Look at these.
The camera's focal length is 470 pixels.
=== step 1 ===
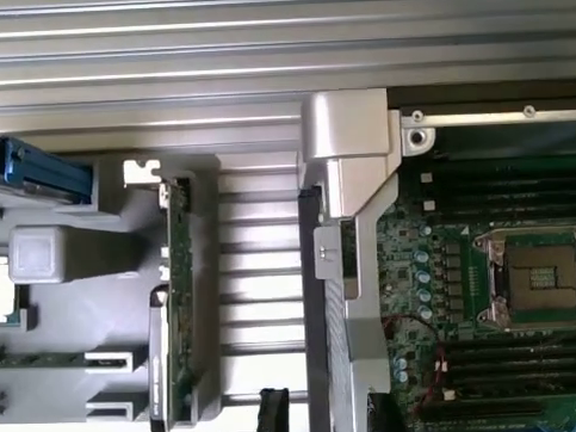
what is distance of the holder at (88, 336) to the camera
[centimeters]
36.2 cm
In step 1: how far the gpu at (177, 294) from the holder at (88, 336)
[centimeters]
11.1 cm
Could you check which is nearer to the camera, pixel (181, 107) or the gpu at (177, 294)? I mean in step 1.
The gpu at (177, 294)
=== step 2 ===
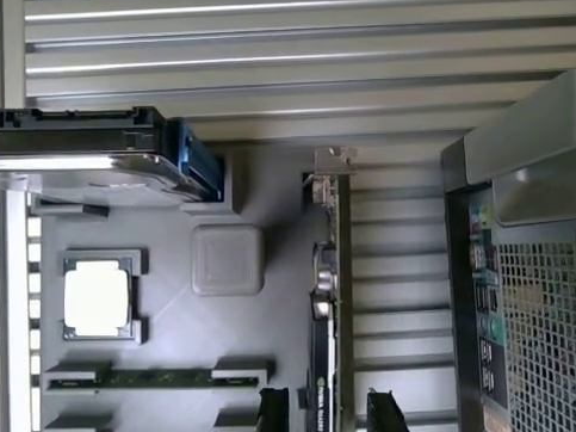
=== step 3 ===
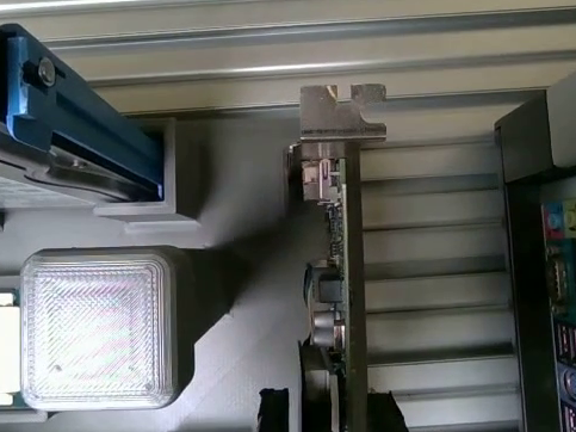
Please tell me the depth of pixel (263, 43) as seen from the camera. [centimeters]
23.5 cm
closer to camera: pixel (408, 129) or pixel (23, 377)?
Pixel (23, 377)
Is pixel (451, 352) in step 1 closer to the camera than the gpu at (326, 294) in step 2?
No
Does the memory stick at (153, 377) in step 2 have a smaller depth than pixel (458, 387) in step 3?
No
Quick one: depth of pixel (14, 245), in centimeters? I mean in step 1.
22.8 cm
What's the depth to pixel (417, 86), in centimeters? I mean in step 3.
23.3 cm
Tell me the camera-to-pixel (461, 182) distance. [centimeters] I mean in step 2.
29.0 cm
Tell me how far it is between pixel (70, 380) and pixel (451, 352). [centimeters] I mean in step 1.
29.0 cm
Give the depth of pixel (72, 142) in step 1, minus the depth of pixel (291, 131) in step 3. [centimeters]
15.4 cm
